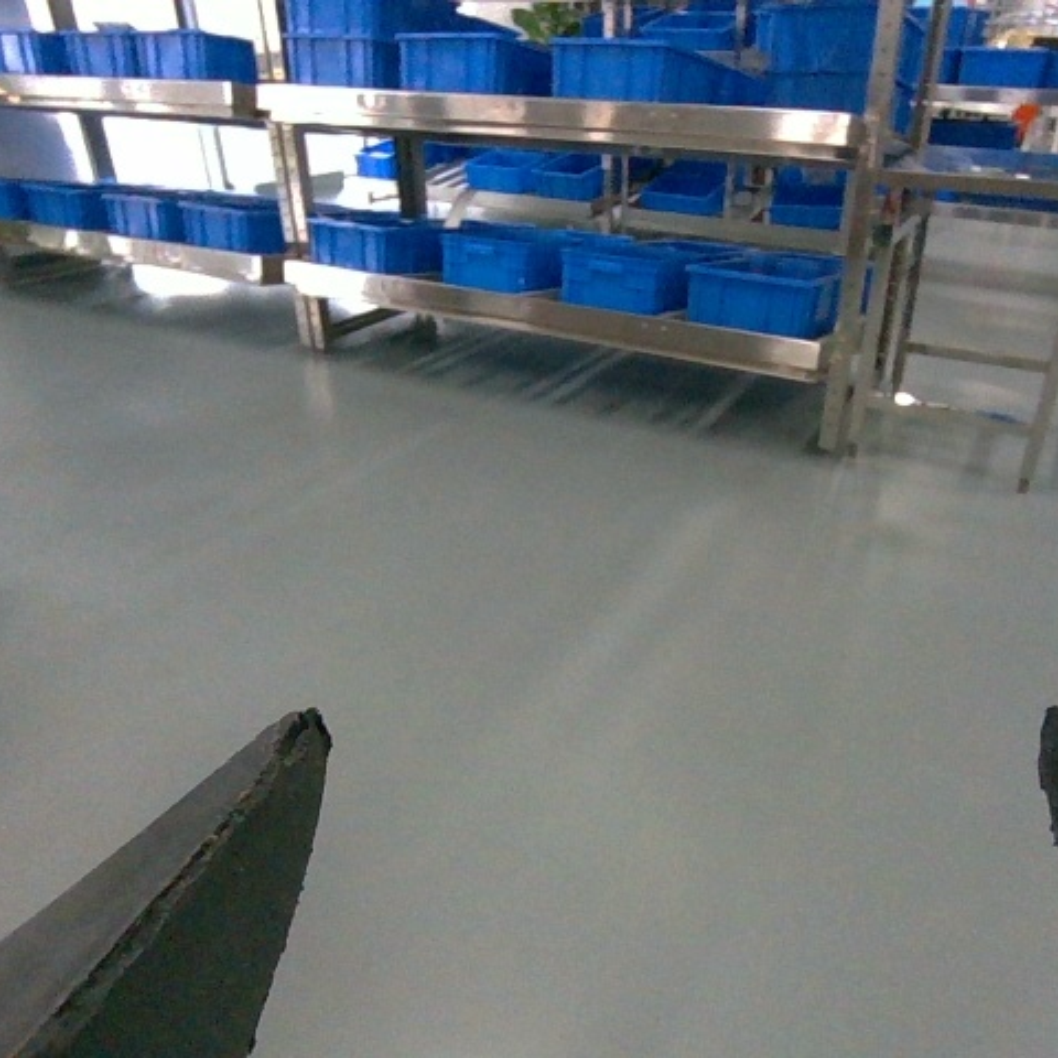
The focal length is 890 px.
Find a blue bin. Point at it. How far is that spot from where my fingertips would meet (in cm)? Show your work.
Where the fingertips would meet: at (680, 750), depth ≈ 10.1 cm
Blue bin: at (783, 296), depth ≈ 227.5 cm
Forward = object depth − fingertip depth = 227.5 − 10.1 = 217.4 cm
Right of the fingertips ≈ 45.6 cm
Down from the fingertips ≈ -67.2 cm
Distance = √(forward² + right² + down²) = √(217.4² + 45.6² + (-67.2)²) = 232.1 cm
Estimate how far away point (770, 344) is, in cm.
232.3
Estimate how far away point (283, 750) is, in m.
0.088
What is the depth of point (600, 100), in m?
2.254
